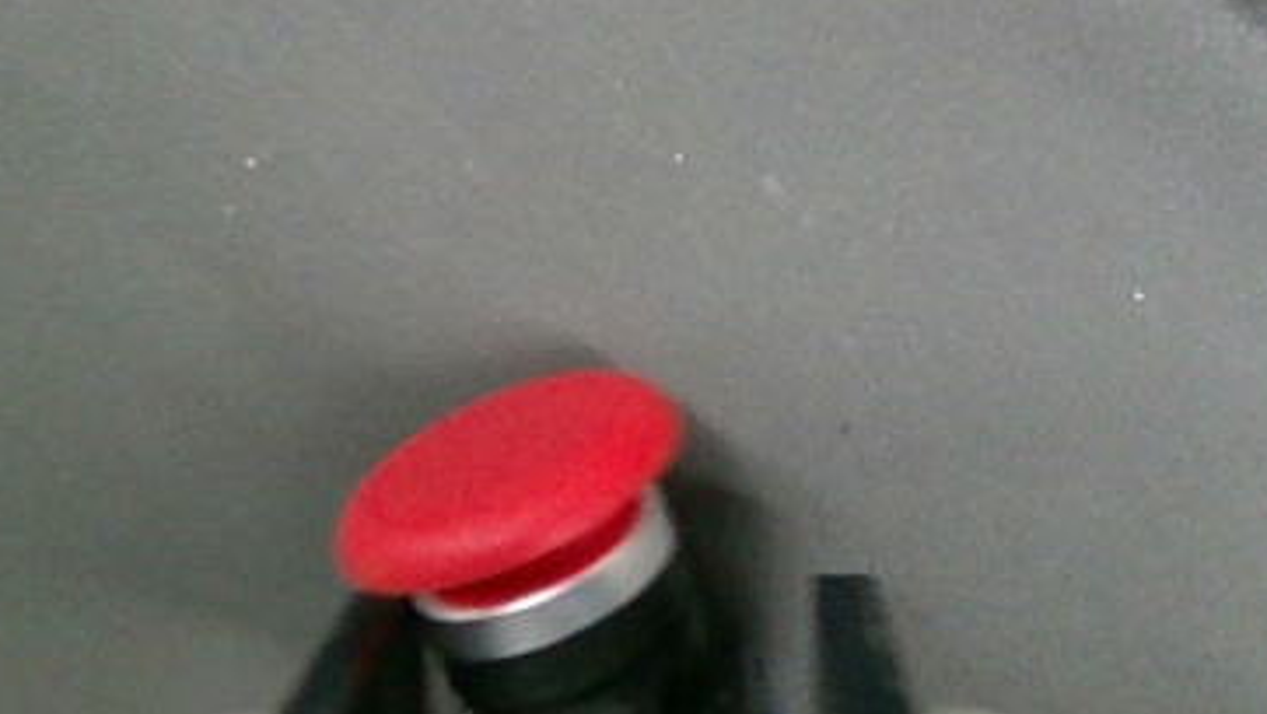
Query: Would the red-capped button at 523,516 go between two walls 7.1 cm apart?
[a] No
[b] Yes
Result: b
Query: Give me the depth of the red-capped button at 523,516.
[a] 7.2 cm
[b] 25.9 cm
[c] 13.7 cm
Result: c
